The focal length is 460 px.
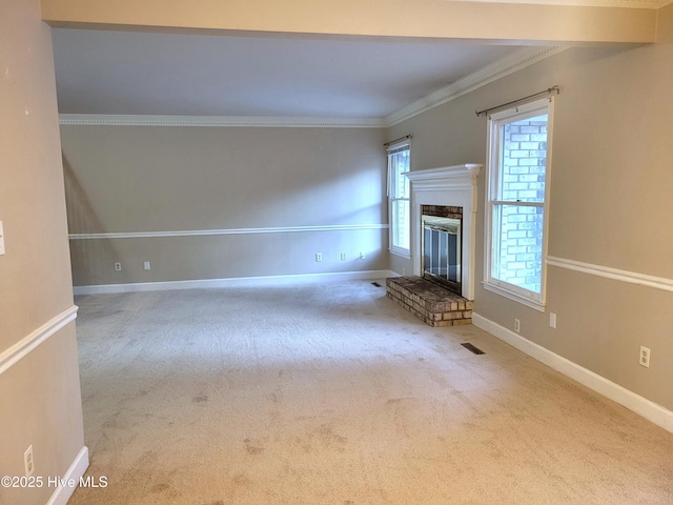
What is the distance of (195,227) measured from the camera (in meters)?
6.78

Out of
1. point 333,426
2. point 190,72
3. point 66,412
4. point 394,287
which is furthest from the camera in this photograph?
point 394,287

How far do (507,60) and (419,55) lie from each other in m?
0.76

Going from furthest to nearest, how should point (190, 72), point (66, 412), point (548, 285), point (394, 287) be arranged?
point (394, 287) > point (190, 72) > point (548, 285) > point (66, 412)

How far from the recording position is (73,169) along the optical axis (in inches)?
250

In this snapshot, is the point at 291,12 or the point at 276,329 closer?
the point at 291,12

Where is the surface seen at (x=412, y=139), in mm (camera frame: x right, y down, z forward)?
(1015, -1505, 6102)

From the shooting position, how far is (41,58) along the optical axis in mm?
1970

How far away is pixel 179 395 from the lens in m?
3.16

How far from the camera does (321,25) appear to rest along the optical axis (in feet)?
7.38

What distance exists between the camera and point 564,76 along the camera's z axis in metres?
3.28

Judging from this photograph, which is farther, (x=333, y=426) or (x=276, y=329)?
(x=276, y=329)

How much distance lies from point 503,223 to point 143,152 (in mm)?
4989

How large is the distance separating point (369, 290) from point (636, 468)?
4.34 meters

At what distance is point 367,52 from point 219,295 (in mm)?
3902

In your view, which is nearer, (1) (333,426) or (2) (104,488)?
(2) (104,488)

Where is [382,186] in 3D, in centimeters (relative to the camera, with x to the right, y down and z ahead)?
(73, -105, 730)

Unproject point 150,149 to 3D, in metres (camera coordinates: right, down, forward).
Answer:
(-2.64, -1.46, 6.52)

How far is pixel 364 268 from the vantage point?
291 inches

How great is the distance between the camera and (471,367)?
3521 mm

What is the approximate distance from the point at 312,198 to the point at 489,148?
3393mm

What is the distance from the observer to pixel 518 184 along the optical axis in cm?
395

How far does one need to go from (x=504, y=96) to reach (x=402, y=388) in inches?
103
